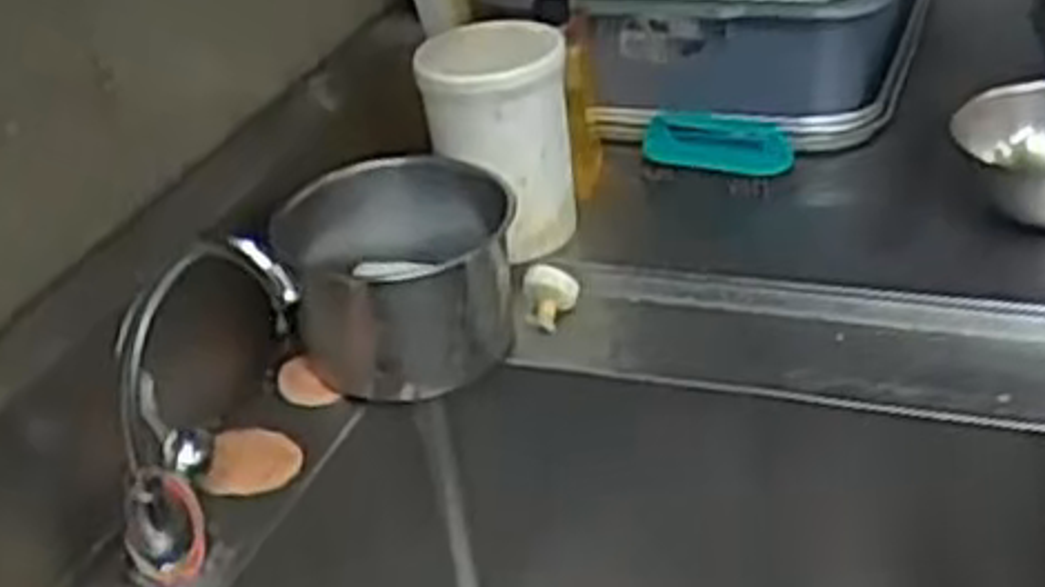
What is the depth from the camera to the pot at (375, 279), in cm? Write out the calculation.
Opposite edges: (390, 156), (389, 403)
Physical size parallel to the image plane: about 18.5 cm
Size in pixels = sqrt((390 - 389)^2 + (403 - 156)^2) = 247 px
Focal length: about 1430 px
Distance from the camera = focal length * physical size / size in pixels = 1430 * 18.5 / 247 = 107.1 cm
